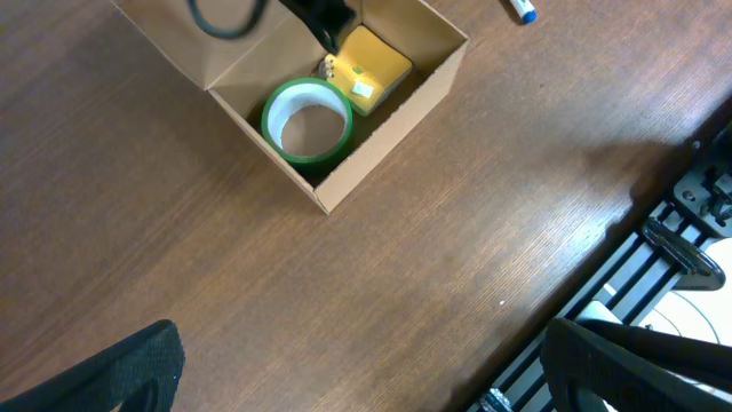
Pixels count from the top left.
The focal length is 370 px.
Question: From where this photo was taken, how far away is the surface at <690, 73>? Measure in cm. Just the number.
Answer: 41.2

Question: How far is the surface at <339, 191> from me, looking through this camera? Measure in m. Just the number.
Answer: 0.356

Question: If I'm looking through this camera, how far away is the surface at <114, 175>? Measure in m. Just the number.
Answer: 0.410

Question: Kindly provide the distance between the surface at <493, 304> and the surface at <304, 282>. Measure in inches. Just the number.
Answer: 7.6

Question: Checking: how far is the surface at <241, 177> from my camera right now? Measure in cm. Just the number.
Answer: 40.5

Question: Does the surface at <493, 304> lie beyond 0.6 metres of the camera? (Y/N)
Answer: N

